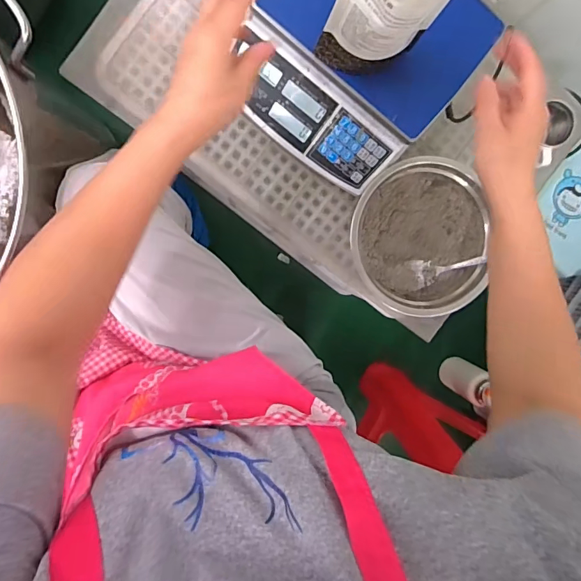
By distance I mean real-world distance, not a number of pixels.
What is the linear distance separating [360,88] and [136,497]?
0.521 meters

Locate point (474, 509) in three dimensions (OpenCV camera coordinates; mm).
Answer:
(105, 124, 245)

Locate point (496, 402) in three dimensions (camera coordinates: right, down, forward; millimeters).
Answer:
(203, 110, 425)

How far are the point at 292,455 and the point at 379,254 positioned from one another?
431 mm

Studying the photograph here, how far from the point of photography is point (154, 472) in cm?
26.5

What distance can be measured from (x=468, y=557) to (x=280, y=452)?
0.117 meters

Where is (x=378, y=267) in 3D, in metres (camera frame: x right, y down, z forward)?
(0.132, -0.035, 0.647)

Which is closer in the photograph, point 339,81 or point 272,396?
point 272,396

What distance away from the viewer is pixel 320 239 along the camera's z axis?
2.204ft

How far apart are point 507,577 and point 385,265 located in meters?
0.468

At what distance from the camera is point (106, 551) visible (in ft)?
0.734

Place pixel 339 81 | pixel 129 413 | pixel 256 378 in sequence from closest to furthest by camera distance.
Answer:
pixel 256 378
pixel 129 413
pixel 339 81

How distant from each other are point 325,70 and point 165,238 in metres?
0.293

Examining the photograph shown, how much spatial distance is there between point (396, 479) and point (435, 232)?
18.71 inches

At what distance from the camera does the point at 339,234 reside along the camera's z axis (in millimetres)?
678

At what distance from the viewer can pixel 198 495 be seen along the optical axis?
0.265 metres

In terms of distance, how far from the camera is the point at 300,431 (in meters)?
0.299

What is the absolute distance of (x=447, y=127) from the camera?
673mm

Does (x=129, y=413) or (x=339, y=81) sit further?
(x=339, y=81)

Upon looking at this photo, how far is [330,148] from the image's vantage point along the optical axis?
0.603 m

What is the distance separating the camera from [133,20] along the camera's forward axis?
604 mm

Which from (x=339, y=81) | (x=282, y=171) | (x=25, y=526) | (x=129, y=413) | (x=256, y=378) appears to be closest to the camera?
(x=25, y=526)

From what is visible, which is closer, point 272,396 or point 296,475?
point 296,475
